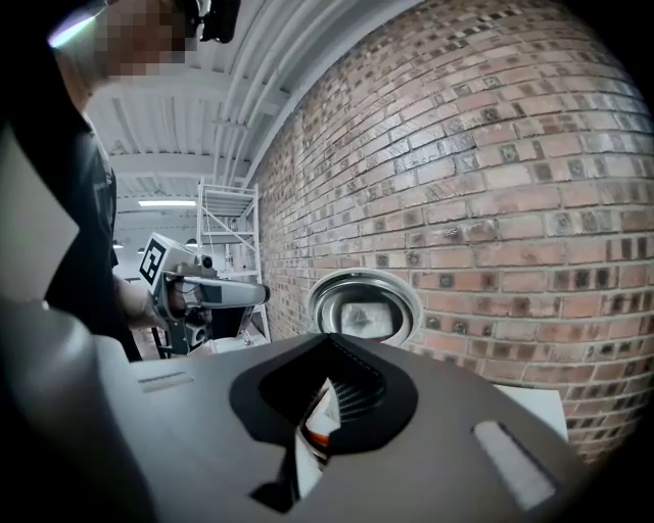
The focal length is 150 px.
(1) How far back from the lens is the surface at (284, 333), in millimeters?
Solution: Roughly 1269 mm from the viewpoint.
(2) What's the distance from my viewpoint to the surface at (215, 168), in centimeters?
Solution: Maybe 182.7 cm.
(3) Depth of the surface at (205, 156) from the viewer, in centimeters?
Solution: 196.5 cm from the camera.
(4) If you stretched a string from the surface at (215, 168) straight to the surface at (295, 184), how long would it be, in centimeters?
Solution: I'd say 199.0 cm.
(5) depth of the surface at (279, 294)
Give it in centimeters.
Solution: Approximately 126.1 cm.
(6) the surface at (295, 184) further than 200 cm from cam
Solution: No.
